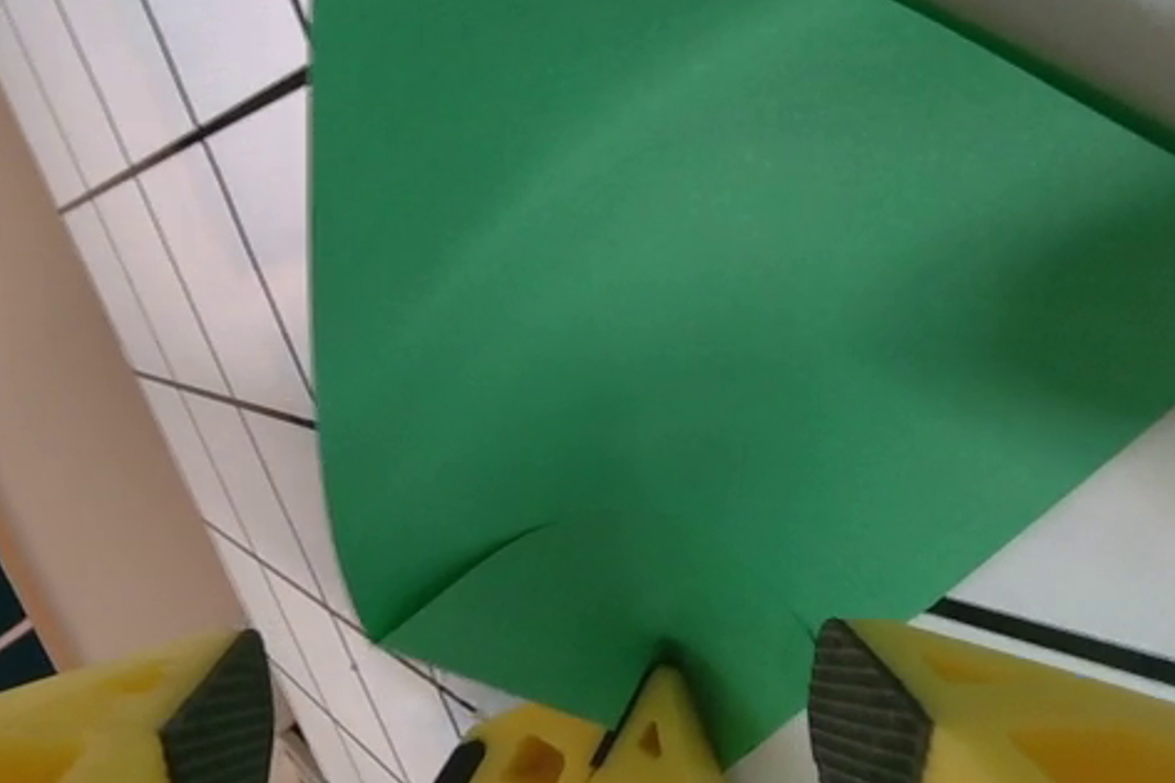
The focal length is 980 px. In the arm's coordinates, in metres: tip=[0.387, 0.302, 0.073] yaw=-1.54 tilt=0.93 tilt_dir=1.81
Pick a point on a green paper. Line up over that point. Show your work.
Green paper: pixel (736, 294)
Spot straight below the gripper: (896, 422)
Gap right in the image ~ -0.023 m
Gap up in the image ~ 0.011 m
Image right, in the arm's axes = (cos(yaw), sin(yaw)) = (cos(-1.54), sin(-1.54)) = (0.031, -1.000)
Image up, in the arm's axes = (-sin(yaw), cos(yaw)) = (1.000, 0.031)
Move = gap right * image right + gap up * image up = -0.023 * (0.031, -1.000) + 0.011 * (1.000, 0.031) = (0.010, 0.023) m
Target = tip + move = (0.387, 0.302) + (0.010, 0.023) = (0.397, 0.325) m
Distance to move = sqrt(0.010**2 + 0.023**2) = 0.025 m
Already lined up (within 0.02 m)? 0.025 >= 0.02, so no
